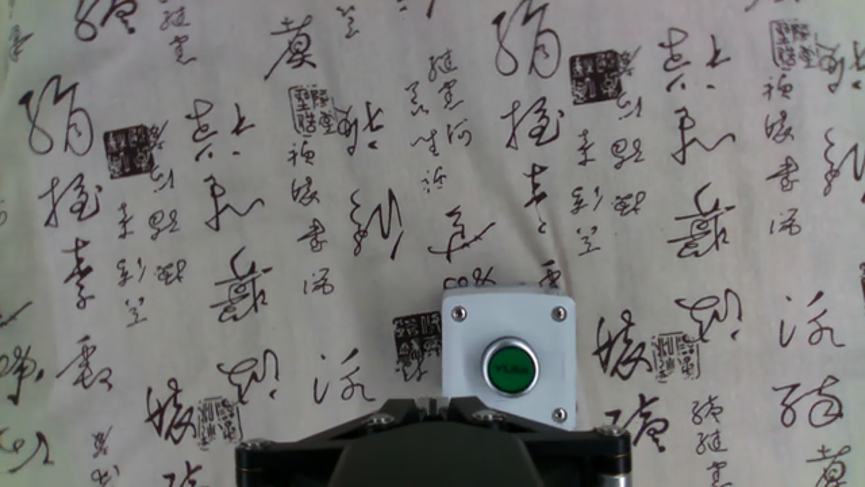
In the real world, how wide is the green-button box (cm)? Leave out the unit.
Answer:
2.4
